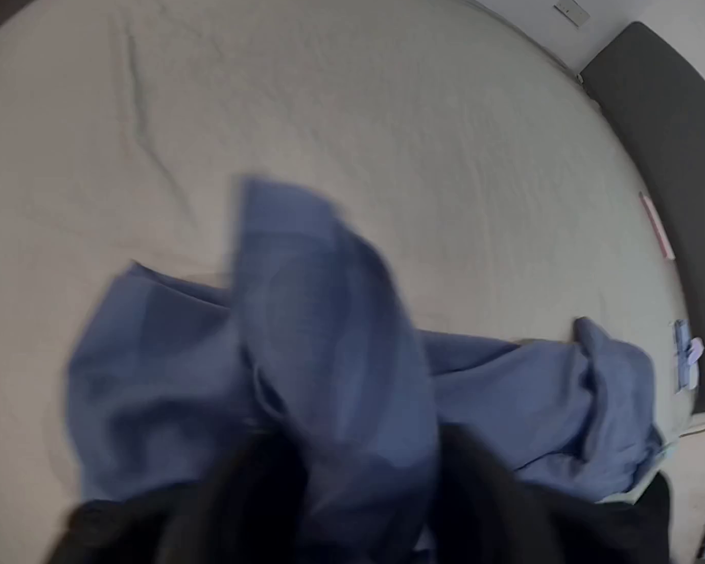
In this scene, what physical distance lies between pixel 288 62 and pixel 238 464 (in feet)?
0.874

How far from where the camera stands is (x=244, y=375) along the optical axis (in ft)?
0.342

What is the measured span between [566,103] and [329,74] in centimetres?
64.3

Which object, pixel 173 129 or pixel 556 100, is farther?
pixel 556 100

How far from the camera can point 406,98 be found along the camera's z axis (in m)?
0.224

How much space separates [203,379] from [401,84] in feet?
0.917

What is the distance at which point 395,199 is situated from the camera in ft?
0.576

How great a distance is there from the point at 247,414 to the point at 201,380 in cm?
2.3

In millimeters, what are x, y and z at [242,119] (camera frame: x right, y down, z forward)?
(-70, -104, 159)

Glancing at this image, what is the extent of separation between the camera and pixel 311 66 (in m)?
0.200

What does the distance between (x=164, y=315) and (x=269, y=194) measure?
77 millimetres

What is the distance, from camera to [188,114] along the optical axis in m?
0.147

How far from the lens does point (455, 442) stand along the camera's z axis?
0.076 meters

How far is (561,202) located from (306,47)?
311 mm

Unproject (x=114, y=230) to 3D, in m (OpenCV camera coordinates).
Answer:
(-0.119, -0.026, 0.112)

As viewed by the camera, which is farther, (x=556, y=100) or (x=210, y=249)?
(x=556, y=100)

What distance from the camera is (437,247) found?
6.88 inches

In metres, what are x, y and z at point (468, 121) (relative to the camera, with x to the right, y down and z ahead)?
(0.114, -0.161, 0.247)

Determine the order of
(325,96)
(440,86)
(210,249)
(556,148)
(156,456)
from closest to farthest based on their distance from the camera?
1. (156,456)
2. (210,249)
3. (325,96)
4. (440,86)
5. (556,148)

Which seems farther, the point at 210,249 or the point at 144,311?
the point at 210,249

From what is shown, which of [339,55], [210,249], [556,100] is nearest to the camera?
[210,249]

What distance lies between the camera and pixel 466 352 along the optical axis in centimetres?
14.1

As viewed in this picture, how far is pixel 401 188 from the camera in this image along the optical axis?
0.181m
